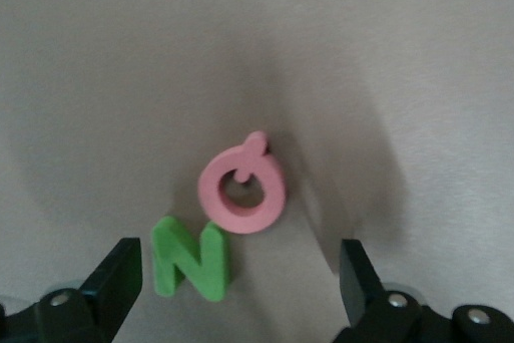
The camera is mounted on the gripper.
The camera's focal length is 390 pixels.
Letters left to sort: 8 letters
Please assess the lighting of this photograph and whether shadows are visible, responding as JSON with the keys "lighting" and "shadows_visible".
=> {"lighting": "dim", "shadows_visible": true}
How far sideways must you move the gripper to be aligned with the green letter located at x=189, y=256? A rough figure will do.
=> 2 cm to the left.
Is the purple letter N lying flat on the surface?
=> The letter N in the photograph is green, not purple.
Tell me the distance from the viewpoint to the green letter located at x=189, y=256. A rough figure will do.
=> Approximately 15 cm.
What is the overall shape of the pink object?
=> The pink object is shaped like a round ring with a short tail crossing its edge.
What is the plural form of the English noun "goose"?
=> Geese
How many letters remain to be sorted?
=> 8 letters
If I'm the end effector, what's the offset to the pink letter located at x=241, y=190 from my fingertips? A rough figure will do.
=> 0 cm to the right; 4 cm up; 1 cm back.
